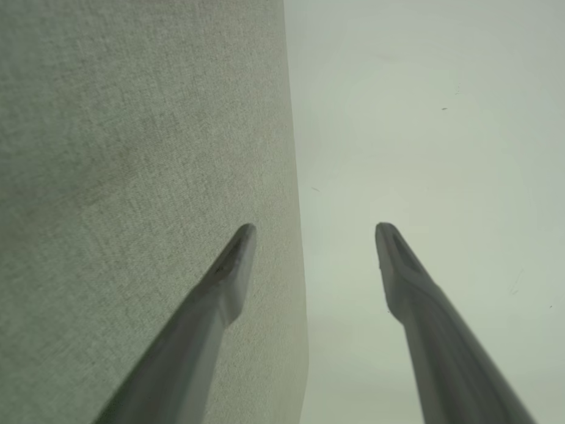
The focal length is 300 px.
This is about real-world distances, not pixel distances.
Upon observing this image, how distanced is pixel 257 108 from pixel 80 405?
248 millimetres

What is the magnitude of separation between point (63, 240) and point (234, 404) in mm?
230

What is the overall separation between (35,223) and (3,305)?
0.028 meters

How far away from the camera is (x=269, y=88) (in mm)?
318

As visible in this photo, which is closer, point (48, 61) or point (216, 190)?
point (48, 61)

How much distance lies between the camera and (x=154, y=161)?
0.511 feet

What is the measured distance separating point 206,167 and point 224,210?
0.039m

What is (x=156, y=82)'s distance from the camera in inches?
6.05

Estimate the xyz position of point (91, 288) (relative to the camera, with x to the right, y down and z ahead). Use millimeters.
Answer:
(-79, 32, 129)

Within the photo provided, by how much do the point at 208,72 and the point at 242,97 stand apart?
2.20 inches

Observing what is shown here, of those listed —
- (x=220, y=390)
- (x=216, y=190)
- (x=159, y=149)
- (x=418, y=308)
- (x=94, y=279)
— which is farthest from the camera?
(x=220, y=390)

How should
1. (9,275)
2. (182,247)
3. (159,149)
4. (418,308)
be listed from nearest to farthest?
(418,308) < (9,275) < (159,149) < (182,247)

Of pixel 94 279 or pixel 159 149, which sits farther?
pixel 159 149

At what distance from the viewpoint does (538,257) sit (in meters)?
0.466

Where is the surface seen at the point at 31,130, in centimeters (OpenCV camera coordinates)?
(-8.3, -2.7, 10.4)

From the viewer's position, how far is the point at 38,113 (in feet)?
0.347

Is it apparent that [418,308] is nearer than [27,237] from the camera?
Yes

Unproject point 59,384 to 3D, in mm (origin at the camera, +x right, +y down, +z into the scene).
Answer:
(-88, 68, 119)

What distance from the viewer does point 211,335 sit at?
7.2 centimetres

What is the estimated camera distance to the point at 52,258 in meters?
0.114

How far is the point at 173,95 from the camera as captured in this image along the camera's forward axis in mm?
166

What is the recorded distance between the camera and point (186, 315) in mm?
73

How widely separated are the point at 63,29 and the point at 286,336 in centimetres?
42.4
